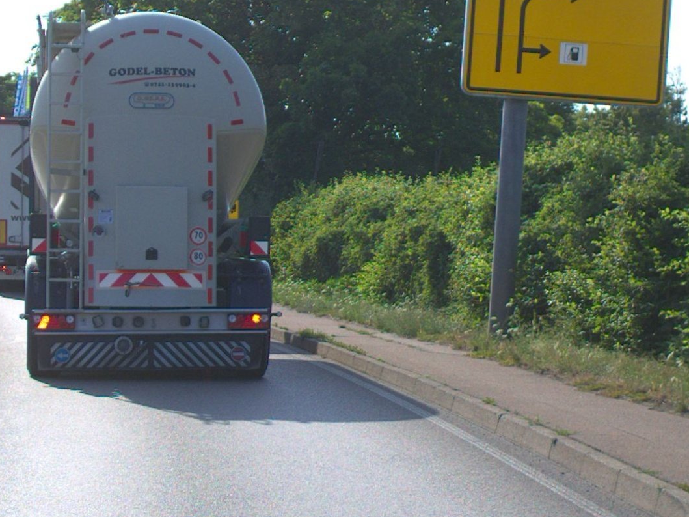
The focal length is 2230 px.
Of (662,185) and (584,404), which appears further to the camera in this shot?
(662,185)

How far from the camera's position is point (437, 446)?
16.4 meters

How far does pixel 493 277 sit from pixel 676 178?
786 cm

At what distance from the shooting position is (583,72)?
27.4 meters

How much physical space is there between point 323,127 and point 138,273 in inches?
1397

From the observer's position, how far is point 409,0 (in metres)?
61.0

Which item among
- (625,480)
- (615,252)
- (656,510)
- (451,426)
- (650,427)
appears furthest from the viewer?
(615,252)

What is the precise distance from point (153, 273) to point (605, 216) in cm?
555

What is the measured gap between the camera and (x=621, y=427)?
1655 centimetres

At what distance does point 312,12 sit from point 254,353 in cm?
3718

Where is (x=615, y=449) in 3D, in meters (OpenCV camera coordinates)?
(1.78, 1.25, 14.76)

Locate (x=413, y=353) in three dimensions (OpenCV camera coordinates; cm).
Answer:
(81, 110, 2614)

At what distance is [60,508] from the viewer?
12.4m

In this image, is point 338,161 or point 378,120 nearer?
point 338,161

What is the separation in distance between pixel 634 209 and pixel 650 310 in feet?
9.06

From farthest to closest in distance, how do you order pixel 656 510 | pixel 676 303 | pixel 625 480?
pixel 676 303
pixel 625 480
pixel 656 510

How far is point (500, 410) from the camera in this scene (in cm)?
1775

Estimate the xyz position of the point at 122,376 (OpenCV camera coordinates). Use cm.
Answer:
(-232, 123, 2324)

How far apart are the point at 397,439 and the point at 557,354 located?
763cm

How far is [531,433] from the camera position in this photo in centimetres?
1654

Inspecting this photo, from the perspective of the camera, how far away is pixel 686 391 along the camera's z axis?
18948 mm

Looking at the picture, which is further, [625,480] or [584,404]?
[584,404]

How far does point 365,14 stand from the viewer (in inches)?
2359
